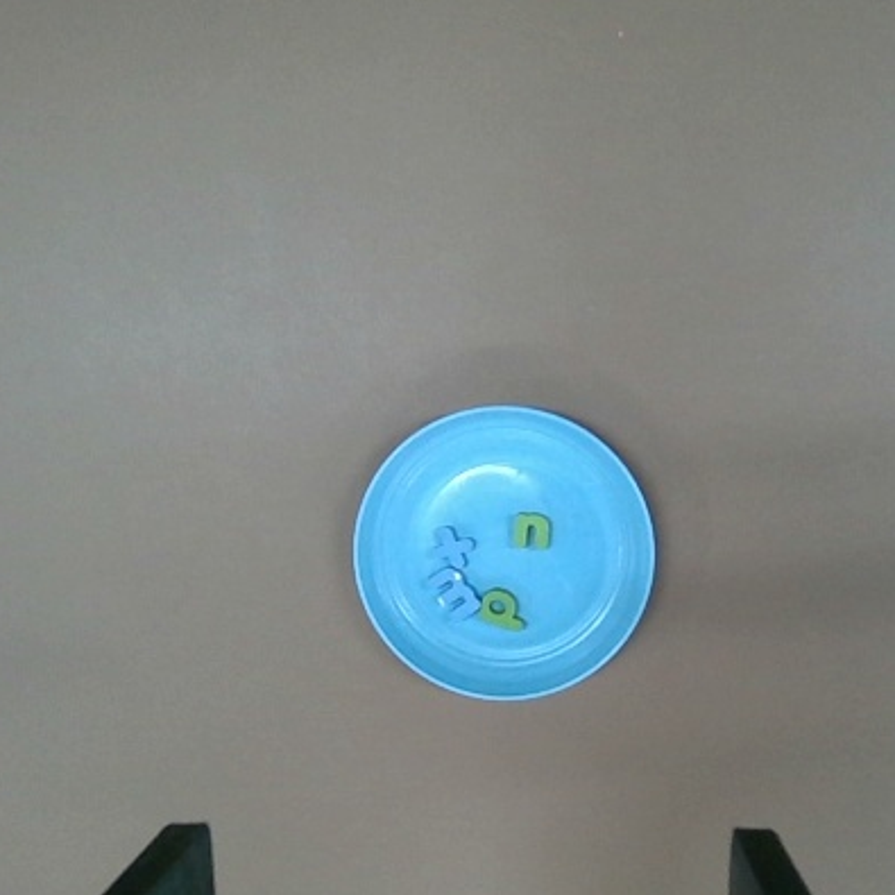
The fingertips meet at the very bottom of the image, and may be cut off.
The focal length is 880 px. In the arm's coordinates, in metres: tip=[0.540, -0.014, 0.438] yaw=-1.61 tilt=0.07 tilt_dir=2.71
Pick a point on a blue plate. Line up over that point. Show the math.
Blue plate: at (506, 535)
Where the gripper would land: (529, 538)
Gap right in the image ≈ -0.015 m
Gap up in the image ≈ 0.001 m
Image right, in the arm's axes = (cos(yaw), sin(yaw)) = (cos(-1.61), sin(-1.61)) = (-0.039, -0.999)
Image up, in the arm's axes = (-sin(yaw), cos(yaw)) = (0.999, -0.039)
Move = gap right × image right + gap up × image up = -0.015 × (-0.039, -0.999) + 0.001 × (0.999, -0.039) = (0.002, 0.015) m
Goal = tip + move = (0.540, -0.014) + (0.002, 0.015) = (0.542, 0.001) m
Length of the move = √(0.002² + 0.015²) = 0.015 m
Lined up already (within 0.02 m)? 0.015 < 0.02, so yes
